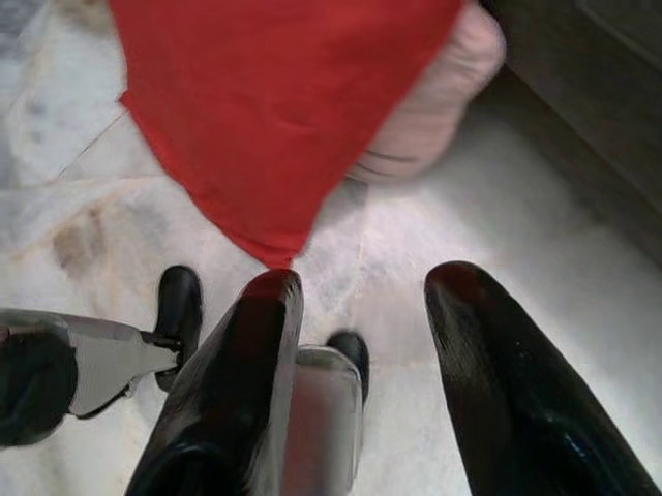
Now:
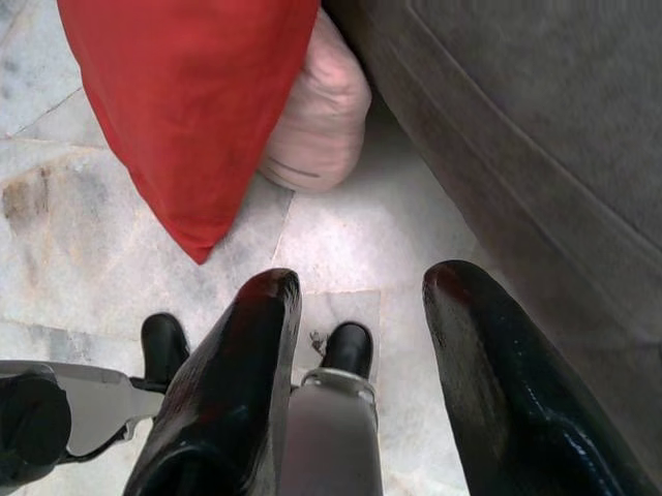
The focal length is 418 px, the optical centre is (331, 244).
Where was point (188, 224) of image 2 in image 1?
[276, 236]
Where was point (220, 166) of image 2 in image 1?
[334, 163]
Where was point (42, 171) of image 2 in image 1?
[92, 211]
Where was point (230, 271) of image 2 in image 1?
[315, 278]
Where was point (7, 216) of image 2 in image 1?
[63, 265]
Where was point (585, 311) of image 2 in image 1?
out of view
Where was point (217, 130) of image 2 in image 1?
[348, 121]
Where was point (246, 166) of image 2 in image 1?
[355, 159]
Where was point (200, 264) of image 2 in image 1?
hidden
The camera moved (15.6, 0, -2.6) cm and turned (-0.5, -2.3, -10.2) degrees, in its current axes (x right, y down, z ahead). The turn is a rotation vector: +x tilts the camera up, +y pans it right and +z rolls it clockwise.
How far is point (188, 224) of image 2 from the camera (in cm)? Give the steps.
Same point in image 1: (276, 236)
Lens distortion: small
Corrected for the turn = (276, 236) rotated by (0.5, 2.3, 10.2) degrees = (295, 224)
Parallax in x = 295 - 188 = 107 px
Pixels from centre = 295 - 331 = -36 px
Depth = (focal length · move right - pixels from centre · move ahead) / parallax = (418 · 15.6 - (-36) · (-2.6)) / 107 = (6520.8 - 93.6) / 107 = 6427.2 / 107 = 60.1 cm
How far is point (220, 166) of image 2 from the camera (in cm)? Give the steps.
Same point in image 1: (334, 163)
Lens distortion: small
Corrected for the turn = (334, 163) rotated by (0.5, 2.3, 10.2) degrees = (365, 162)
Parallax in x = 365 - 220 = 145 px
Pixels from centre = 365 - 331 = 34 px
Depth = (focal length · move right - pixels from centre · move ahead) / parallax = (418 · 15.6 - 34 · (-2.6)) / 145 = (6520.8 - (-88.4)) / 145 = 6609.2 / 145 = 45.6 cm
